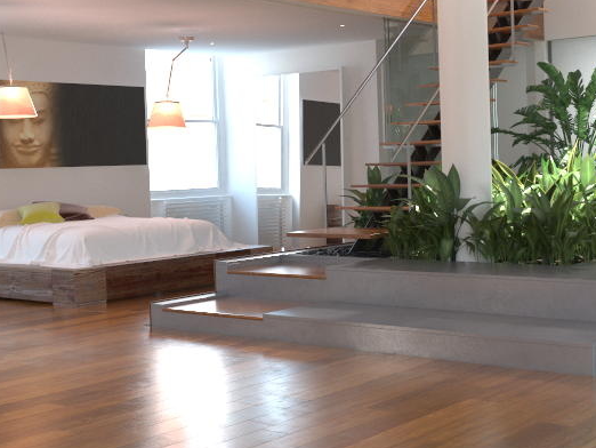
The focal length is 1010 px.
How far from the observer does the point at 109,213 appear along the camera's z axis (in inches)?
393

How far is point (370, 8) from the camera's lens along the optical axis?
27.3ft

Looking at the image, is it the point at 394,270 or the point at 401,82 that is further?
the point at 401,82

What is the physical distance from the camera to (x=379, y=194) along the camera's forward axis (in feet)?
26.9

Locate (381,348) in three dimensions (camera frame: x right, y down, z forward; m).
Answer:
(0.45, 0.67, 5.48)

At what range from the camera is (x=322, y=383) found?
479 cm

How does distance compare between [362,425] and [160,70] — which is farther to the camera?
[160,70]

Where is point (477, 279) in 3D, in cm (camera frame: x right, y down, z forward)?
(103, 32, 574)

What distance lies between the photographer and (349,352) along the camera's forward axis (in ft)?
18.1

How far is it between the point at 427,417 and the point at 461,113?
288 cm

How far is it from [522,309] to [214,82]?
24.5 ft

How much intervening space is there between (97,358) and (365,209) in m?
2.72

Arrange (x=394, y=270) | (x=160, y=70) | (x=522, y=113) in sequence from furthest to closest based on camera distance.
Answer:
(x=160, y=70) → (x=522, y=113) → (x=394, y=270)

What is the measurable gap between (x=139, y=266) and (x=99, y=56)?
3.38m

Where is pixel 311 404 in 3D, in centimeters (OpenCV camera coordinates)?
(6, 77, 439)

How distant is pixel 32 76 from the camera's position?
33.2 feet

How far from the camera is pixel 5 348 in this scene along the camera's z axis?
612 cm

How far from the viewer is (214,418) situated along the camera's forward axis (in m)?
4.21

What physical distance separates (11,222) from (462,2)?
471 cm

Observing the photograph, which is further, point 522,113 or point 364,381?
point 522,113

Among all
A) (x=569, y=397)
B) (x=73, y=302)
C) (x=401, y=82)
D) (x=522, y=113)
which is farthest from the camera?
(x=522, y=113)

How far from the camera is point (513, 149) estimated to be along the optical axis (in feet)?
34.1

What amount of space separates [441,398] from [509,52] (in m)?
5.20
